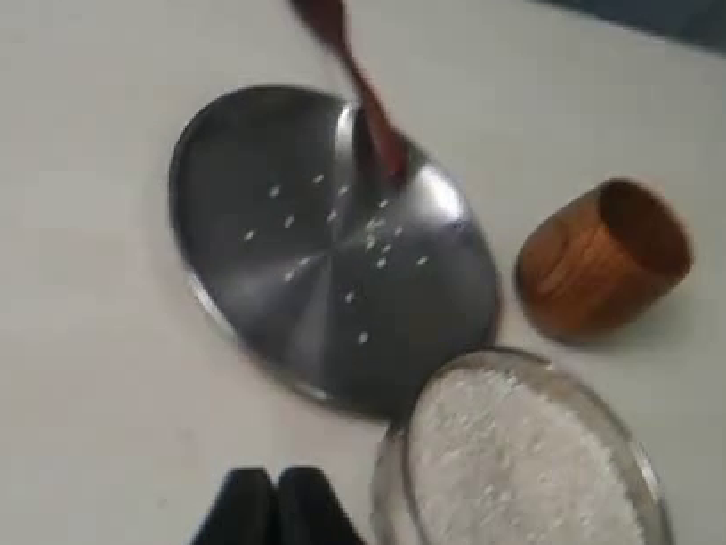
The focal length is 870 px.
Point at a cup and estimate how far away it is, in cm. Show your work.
Position in the image: (613, 252)
Edge pixels: (526, 311), (674, 212)
Size in the image = √((674 - 526)² + (311 - 212)²) = 178 px
Real size ≈ 9.8 cm
Depth = focal length · real size / size in the image = 870 · 9.8 / 178 = 47.9 cm
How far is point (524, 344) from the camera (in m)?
0.510
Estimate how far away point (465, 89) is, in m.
0.620
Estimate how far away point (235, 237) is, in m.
0.450
